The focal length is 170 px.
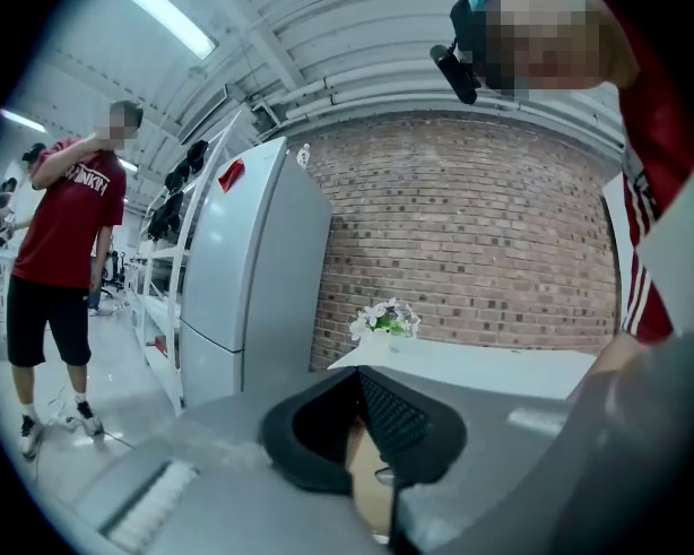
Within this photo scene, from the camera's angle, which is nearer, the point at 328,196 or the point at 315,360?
the point at 315,360

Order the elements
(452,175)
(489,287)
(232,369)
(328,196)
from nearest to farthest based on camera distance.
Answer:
1. (232,369)
2. (489,287)
3. (452,175)
4. (328,196)

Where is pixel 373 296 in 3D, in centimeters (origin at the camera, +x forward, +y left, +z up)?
(91.7, -14.5, -10.5)

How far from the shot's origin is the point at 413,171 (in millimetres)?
935

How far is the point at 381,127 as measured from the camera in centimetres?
106.6

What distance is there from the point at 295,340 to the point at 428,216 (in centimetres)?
96.7

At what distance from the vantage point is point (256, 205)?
0.517 meters

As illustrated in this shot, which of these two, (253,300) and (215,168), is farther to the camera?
(215,168)

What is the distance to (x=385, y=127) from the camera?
105.3cm

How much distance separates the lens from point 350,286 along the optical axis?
969mm

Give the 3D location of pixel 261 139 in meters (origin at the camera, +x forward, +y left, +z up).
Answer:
(1.409, 0.912, 1.477)

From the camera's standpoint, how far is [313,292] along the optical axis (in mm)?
905

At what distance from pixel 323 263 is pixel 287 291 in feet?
1.277

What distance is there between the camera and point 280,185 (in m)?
0.590

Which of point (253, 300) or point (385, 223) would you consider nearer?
point (253, 300)

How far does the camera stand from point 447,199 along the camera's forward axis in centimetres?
84.5

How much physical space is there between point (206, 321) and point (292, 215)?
54.4 cm

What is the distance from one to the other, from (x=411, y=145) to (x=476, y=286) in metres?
1.009

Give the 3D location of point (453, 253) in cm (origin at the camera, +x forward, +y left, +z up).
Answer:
(80.2, -55.8, 12.4)

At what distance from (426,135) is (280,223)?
1192 millimetres

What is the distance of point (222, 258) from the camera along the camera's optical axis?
535 mm

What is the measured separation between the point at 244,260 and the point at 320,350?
0.707m

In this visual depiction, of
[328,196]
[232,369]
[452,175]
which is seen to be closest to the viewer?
[232,369]
